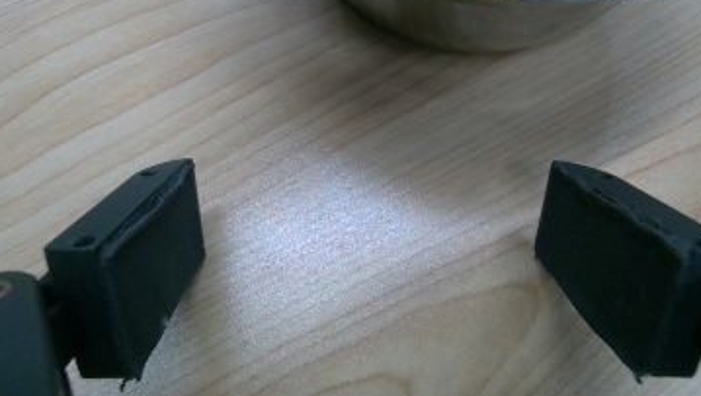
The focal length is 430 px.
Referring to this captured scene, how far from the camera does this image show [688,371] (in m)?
0.07

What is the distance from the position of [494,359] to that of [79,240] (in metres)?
0.09

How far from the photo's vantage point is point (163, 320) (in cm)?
7.6

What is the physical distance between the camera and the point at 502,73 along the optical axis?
0.13m

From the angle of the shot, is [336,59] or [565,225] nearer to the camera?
[565,225]

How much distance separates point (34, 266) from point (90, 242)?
5.3 cm

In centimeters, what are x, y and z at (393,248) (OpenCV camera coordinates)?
(1.1, 1.3, 10.7)

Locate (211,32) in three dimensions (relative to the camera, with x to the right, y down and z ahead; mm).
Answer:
(-43, -52, 130)

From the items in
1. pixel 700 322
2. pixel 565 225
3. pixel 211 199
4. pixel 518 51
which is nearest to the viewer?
pixel 700 322

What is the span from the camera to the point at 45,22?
0.425 ft

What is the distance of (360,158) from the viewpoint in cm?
11.6

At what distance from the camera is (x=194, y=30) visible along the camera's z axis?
13.0 centimetres

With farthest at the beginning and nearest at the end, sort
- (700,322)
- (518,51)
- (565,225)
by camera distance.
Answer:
(518,51) > (565,225) > (700,322)

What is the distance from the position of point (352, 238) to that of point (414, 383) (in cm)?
3.6

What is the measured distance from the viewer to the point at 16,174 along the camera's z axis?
0.11 m

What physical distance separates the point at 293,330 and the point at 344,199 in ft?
0.11

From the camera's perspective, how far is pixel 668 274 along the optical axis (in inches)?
2.61

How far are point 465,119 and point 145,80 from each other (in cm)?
9.4

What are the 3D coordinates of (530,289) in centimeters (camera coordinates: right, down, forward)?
(4.4, 2.2, 10.4)

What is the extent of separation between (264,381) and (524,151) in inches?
3.54

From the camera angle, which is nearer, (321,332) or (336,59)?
(321,332)

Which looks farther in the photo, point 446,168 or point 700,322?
point 446,168

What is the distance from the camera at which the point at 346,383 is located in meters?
0.09
